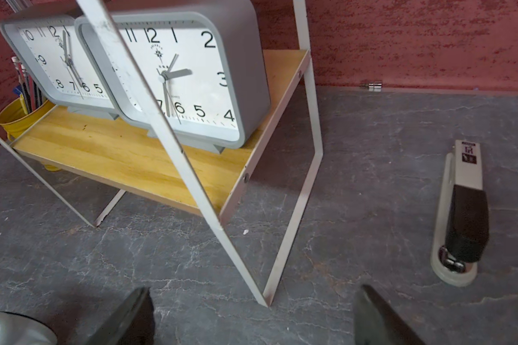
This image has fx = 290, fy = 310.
Q1. In the wrist camera image, what side-to-side and up-down translation aligns the tool tip with the grey clock seen at column 189, row 33? Answer in a sentence.
A1. Move the gripper 1.6 inches to the left and 2.4 inches up.

